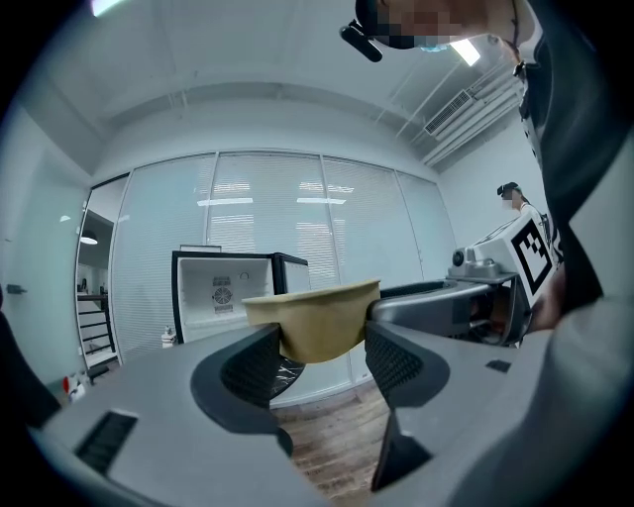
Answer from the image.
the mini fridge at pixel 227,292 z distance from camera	67 centimeters
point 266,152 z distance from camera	134 centimeters
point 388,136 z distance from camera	203 centimeters
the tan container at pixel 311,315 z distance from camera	8 centimeters
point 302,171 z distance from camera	140 centimeters
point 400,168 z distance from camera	188 centimeters
